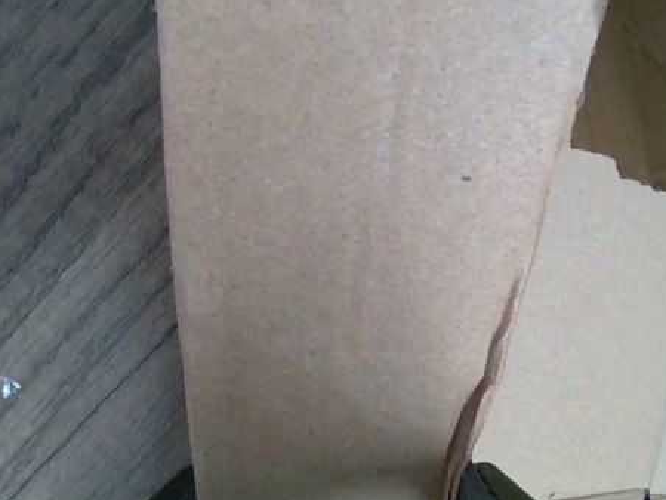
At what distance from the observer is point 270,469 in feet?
0.256

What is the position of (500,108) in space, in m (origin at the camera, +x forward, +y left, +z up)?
(0.068, -0.019, 0.016)

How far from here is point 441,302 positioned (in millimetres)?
75

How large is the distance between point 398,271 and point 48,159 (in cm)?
11.7

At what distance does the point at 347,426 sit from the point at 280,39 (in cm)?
4.9

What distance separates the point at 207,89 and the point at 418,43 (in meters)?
0.024

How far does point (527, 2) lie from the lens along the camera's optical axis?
0.208 ft

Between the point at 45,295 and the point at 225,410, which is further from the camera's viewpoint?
the point at 45,295

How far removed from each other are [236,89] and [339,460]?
50 mm

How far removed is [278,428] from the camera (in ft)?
0.253

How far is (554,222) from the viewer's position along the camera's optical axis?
174 mm

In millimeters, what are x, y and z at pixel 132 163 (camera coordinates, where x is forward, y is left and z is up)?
(156, 53, 23)

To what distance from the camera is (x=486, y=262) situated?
74 mm

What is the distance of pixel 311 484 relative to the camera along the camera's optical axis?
0.079m

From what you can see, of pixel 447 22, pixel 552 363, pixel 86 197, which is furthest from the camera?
pixel 552 363

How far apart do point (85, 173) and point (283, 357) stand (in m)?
0.104

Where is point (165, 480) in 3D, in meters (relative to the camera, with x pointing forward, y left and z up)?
(0.173, 0.051, -0.070)

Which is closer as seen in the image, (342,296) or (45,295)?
(342,296)

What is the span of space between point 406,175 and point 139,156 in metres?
0.107

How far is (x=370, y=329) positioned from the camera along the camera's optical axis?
0.075 metres

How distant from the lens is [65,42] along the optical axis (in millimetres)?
148

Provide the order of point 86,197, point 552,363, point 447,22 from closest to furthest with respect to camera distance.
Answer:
point 447,22 → point 86,197 → point 552,363

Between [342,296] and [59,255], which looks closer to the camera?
[342,296]
